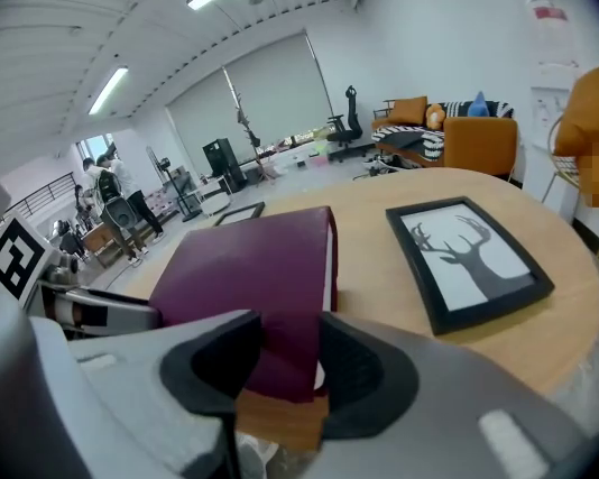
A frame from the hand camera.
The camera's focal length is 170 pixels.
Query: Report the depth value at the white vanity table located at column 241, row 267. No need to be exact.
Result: Not visible
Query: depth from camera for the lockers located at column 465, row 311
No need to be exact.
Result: No lockers in this image
